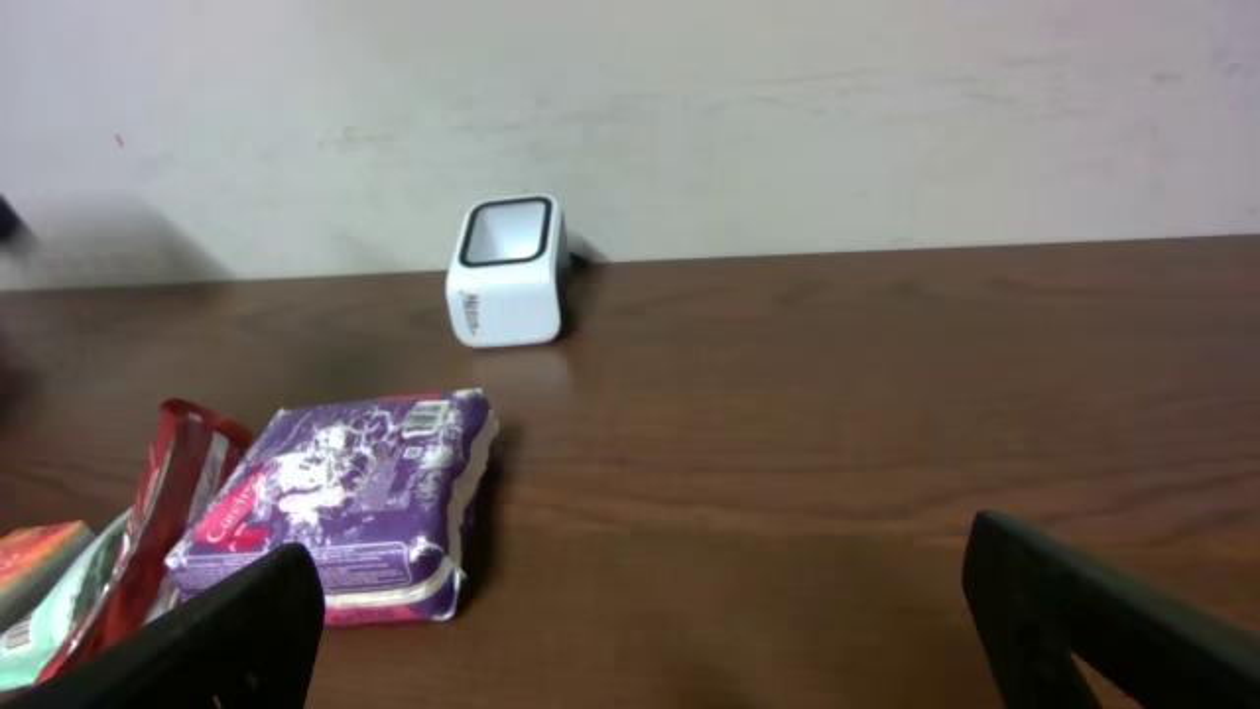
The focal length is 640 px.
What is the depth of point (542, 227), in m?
0.522
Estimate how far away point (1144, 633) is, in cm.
6.2
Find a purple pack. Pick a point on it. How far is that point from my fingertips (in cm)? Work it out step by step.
Where the fingertips would meet: pixel (622, 586), depth: about 9.5 cm
Purple pack: pixel (351, 483), depth: about 29.8 cm
Ahead = object depth - fingertip depth = 29.8 - 9.5 = 20.3 cm
Right of the fingertips: about -12.8 cm
Down from the fingertips: about 2.7 cm
Straight-line distance = sqrt(ahead^2 + right^2 + down^2) = sqrt(20.3^2 + (-12.8)^2 + 2.7^2) = 24.1 cm
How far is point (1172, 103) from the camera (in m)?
0.478
